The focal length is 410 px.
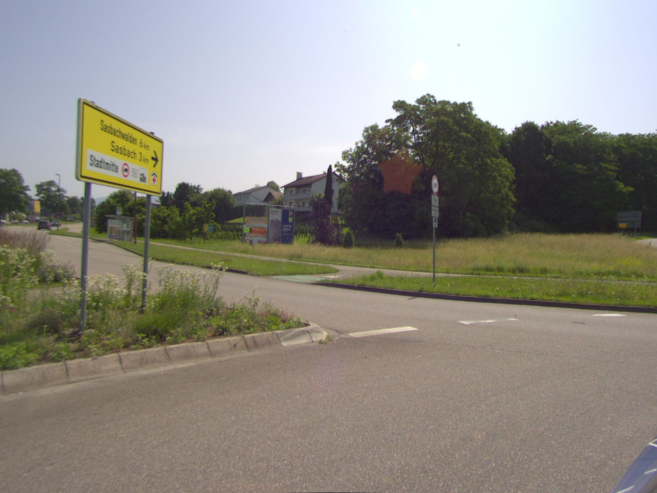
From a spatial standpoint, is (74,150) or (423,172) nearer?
(74,150)

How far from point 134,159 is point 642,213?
85.6 meters

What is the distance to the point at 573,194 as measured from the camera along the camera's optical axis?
7906 cm

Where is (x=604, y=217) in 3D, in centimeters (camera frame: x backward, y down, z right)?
(-7825, -537, 5362)

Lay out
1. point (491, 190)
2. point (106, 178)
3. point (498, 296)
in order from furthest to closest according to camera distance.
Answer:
point (491, 190), point (498, 296), point (106, 178)

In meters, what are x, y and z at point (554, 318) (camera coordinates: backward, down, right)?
(-8.19, 1.40, 4.59)

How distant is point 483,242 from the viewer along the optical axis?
138 ft

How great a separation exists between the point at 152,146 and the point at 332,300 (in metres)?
4.93

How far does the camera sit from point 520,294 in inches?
417

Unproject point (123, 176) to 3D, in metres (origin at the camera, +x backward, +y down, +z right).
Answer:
(-6.19, -1.01, -3.09)

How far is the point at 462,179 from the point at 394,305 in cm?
4880

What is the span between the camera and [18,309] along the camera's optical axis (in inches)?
266

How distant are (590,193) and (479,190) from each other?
37686 millimetres

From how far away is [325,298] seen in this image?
999 centimetres

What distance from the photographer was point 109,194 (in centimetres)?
6995

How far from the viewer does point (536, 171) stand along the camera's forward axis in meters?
79.1

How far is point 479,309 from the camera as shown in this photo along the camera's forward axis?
8.98 m

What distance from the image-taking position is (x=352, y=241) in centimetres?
4404

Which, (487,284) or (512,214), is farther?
(512,214)

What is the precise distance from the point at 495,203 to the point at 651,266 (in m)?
32.0

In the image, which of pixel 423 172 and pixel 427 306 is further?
pixel 423 172

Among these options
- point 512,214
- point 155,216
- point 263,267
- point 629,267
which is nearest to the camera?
point 263,267

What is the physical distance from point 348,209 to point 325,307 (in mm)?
53979
